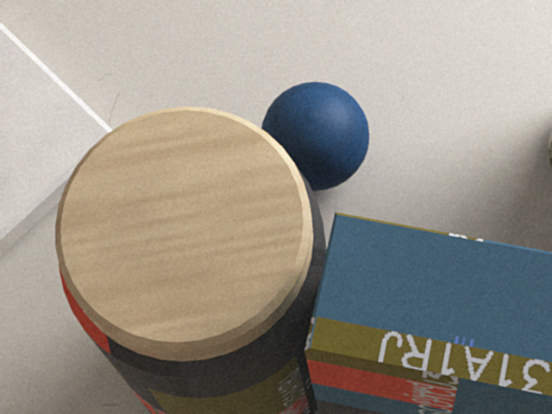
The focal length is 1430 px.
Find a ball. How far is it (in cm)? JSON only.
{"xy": [319, 132], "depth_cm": 50.2}
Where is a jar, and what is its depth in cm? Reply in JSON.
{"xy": [195, 262], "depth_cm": 37.5}
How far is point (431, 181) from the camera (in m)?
0.534
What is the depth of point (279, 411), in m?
0.458
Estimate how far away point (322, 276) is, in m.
0.343
